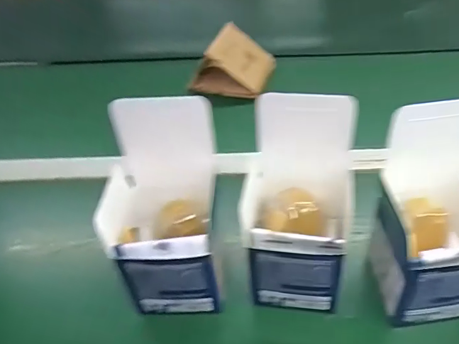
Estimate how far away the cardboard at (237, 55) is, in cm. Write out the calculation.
Endpoints: (231, 21), (193, 91)
Actual size: about 12.5 cm
Apparent size = sqrt((231 - 193)^2 + (91 - 21)^2) = 80 px
Focal length: about 420 px
Depth = focal length * actual size / apparent size = 420 * 12.5 / 80 = 65.6 cm
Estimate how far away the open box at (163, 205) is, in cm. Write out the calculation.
Endpoints: (151, 96), (157, 314)
Actual size: about 19.0 cm
Apparent size = sqrt((157 - 151)^2 + (314 - 96)^2) = 218 px
Depth = focal length * actual size / apparent size = 420 * 19.0 / 218 = 36.6 cm
